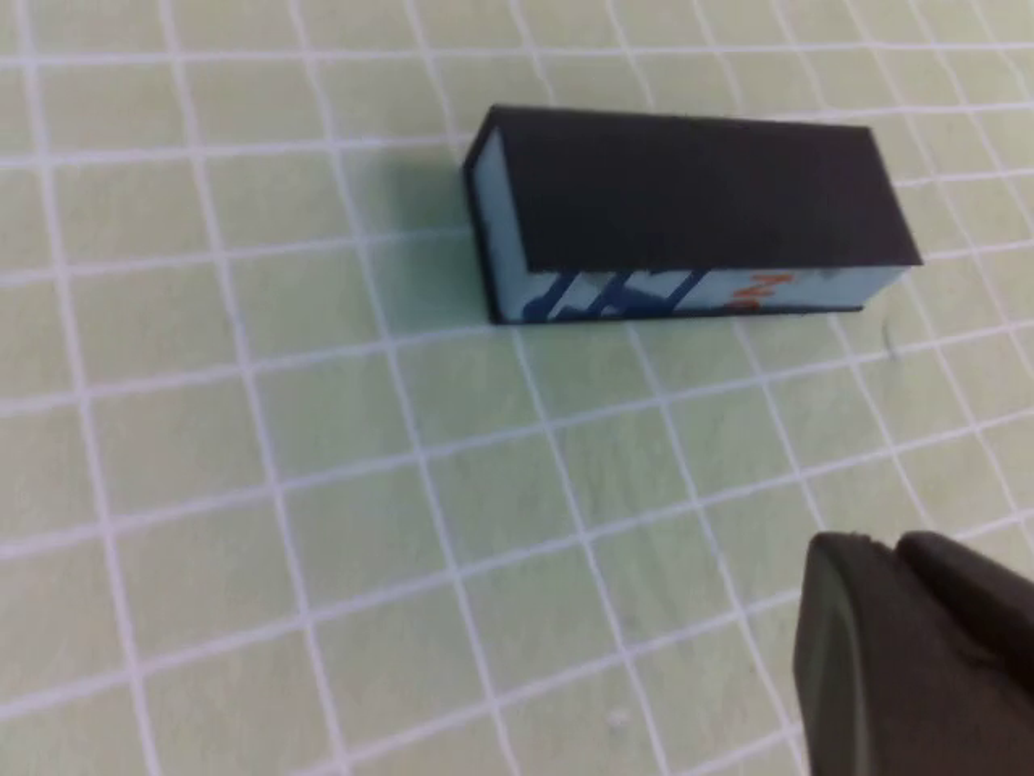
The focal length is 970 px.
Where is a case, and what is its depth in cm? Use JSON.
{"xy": [695, 194], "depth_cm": 34.5}
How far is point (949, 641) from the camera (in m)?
0.087
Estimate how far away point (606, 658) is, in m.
0.302
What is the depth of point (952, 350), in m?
0.411
